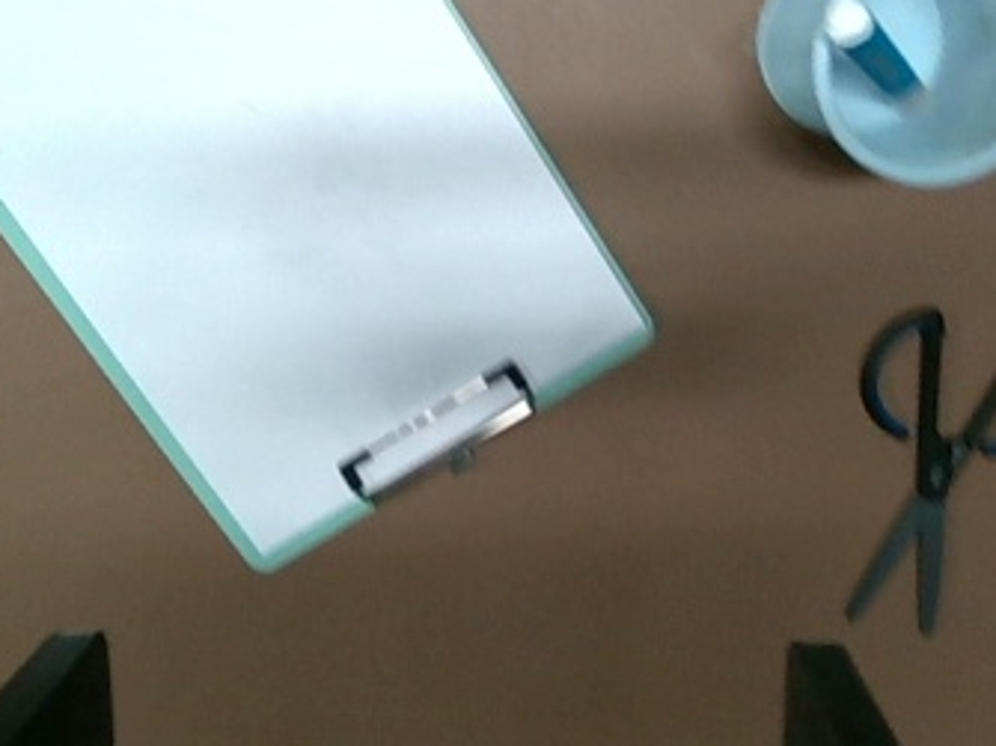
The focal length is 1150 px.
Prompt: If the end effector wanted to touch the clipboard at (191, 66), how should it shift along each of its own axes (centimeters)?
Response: Left: 13.2 cm / up: 10.0 cm / forward: 34.4 cm.

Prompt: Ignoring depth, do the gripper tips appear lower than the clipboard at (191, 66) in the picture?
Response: Yes.

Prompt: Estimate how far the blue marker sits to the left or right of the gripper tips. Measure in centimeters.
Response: Right: 12.0 cm.

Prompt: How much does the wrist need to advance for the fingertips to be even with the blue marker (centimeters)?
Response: 23.3 cm.

